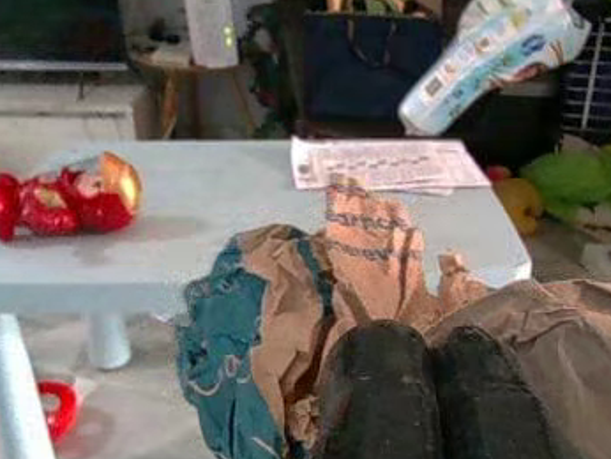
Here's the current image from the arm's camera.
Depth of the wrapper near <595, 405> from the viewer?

10.3 cm.

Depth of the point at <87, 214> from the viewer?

95.7 cm.

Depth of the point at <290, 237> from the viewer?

13.4 cm.

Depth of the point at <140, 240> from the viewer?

96.7 cm.

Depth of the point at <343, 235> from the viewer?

12.9 cm.

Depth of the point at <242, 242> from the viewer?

13.8 cm.

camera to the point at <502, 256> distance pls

92.3 cm.

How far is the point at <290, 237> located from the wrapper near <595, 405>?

6.1 cm.

